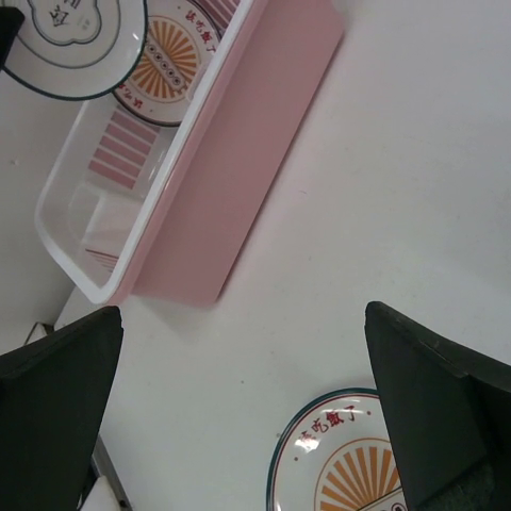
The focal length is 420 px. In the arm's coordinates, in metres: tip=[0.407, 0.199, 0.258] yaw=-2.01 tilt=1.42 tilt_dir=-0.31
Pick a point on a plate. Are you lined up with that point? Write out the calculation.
Plate: at (332, 463)
Going straight down, the gripper lands at: (450, 399)
Offset right in the image ≈ -0.103 m
Offset up in the image ≈ -0.039 m
Image right, in the arm's axes = (cos(yaw), sin(yaw)) = (cos(-2.01), sin(-2.01)) = (-0.425, -0.905)
Image up, in the arm's axes = (-sin(yaw), cos(yaw)) = (0.905, -0.425)
Move = offset right * image right + offset up * image up = -0.103 * (-0.425, -0.905) + (-0.039) * (0.905, -0.425) = (0.008, 0.110) m
Goal = tip + move = (0.407, 0.199) + (0.008, 0.110) = (0.415, 0.309) m
Distance to move = sqrt(0.008^2 + 0.110^2) = 0.110 m
Lined up (within 0.02 m)? 0.110 >= 0.02, so no
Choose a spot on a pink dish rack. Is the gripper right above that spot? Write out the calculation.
Pink dish rack: at (147, 210)
Going straight down, the gripper lands at: (450, 399)
Offset right in the image ≈ -0.184 m
Offset up in the image ≈ 0.168 m
Image right, in the arm's axes = (cos(yaw), sin(yaw)) = (cos(-2.01), sin(-2.01)) = (-0.425, -0.905)
Image up, in the arm's axes = (-sin(yaw), cos(yaw)) = (0.905, -0.425)
Move = offset right * image right + offset up * image up = -0.184 * (-0.425, -0.905) + 0.168 * (0.905, -0.425) = (0.230, 0.095) m
Goal = tip + move = (0.407, 0.199) + (0.230, 0.095) = (0.637, 0.294) m
Distance to move = sqrt(0.230^2 + 0.095^2) = 0.249 m
Lined up (within 0.02 m)? 0.249 >= 0.02, so no
